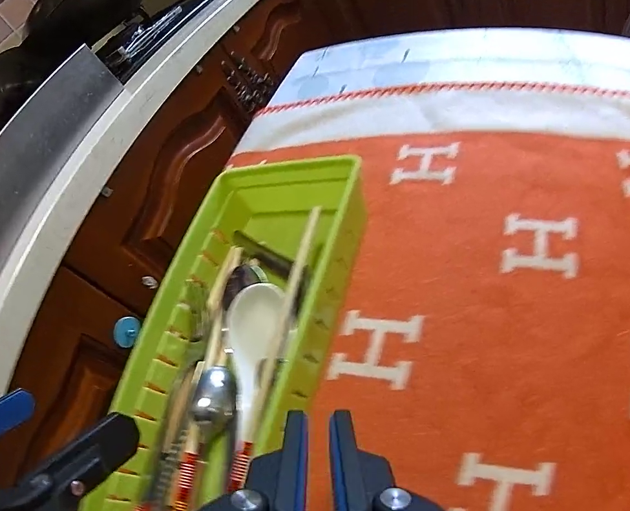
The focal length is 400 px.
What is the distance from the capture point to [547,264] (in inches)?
8.08

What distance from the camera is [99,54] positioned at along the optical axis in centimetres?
64.9

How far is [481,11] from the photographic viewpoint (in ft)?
2.333

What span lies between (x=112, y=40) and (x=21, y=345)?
680 millimetres

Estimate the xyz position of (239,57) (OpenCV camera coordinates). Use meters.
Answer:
(-0.122, -0.333, 0.591)

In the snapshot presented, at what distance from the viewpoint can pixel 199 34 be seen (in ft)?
1.591

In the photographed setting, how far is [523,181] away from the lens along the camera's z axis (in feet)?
0.802

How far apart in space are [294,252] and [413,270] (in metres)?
0.088

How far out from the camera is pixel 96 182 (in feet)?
1.192

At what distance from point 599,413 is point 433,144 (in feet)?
0.742

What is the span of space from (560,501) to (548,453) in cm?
2.6

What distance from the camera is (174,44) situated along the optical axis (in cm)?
48.1

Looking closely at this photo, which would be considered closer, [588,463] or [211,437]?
[588,463]

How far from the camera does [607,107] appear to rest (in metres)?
0.253

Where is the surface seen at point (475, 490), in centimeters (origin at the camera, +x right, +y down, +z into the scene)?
(7.8, 11.0, 15.4)

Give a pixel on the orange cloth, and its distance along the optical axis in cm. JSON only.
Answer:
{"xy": [572, 326], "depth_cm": 17.9}

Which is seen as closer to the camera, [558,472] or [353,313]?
[558,472]

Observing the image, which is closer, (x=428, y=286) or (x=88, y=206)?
(x=428, y=286)
